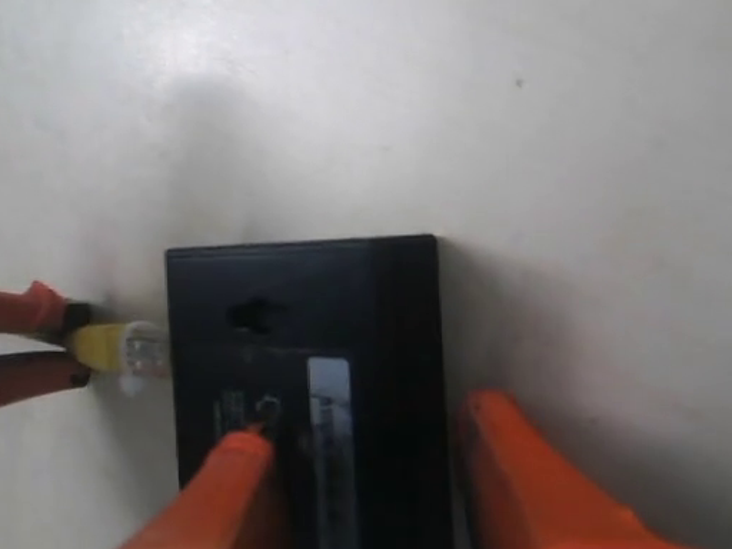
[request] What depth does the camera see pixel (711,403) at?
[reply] 11.5 centimeters
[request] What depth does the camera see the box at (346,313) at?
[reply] 12.6 centimeters
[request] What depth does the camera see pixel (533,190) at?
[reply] 12.9 centimeters
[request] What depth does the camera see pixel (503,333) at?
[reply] 13.4 centimeters
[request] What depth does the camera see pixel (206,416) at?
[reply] 14.7 centimeters
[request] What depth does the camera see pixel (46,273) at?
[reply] 21.7 centimeters
